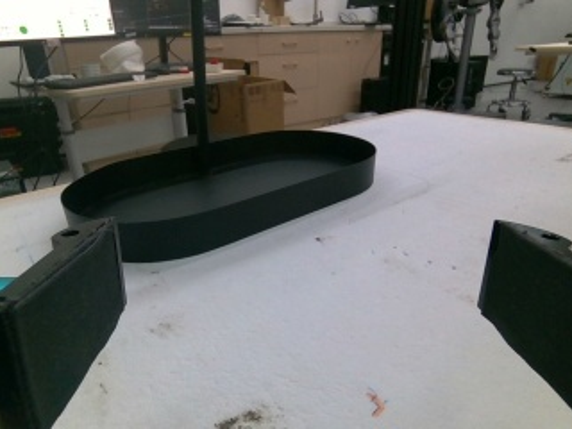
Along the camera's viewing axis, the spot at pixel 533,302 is 0.08 meters out.
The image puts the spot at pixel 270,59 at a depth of 2.89 meters.
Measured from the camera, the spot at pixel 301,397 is 0.16 meters away.
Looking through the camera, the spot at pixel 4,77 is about 2.42 meters away.
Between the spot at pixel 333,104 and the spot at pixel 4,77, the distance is 2.46 meters.
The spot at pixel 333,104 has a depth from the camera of 3.40 meters.
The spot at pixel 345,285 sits 0.23 meters from the camera.
